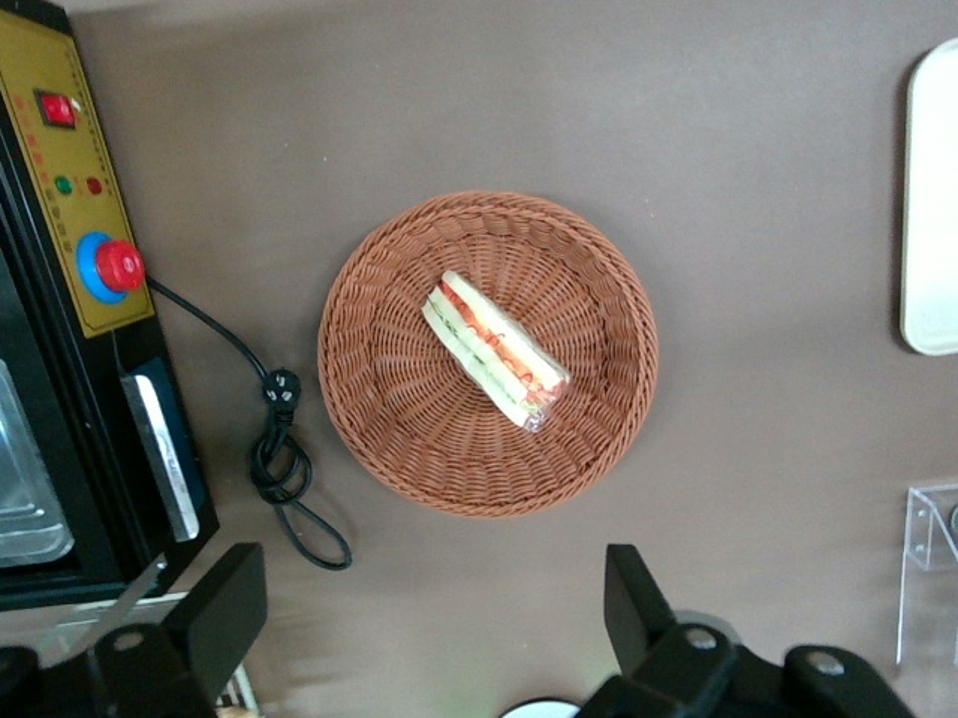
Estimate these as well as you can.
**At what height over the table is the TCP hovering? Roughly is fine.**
16 inches.

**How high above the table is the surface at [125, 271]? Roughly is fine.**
2 inches.

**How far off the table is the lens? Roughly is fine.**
21 inches.

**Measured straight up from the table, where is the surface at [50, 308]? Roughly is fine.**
5 inches.

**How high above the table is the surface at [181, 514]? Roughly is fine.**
3 inches.

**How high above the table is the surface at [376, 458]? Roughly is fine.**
2 inches.

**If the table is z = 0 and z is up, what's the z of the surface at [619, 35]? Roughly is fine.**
0 inches.

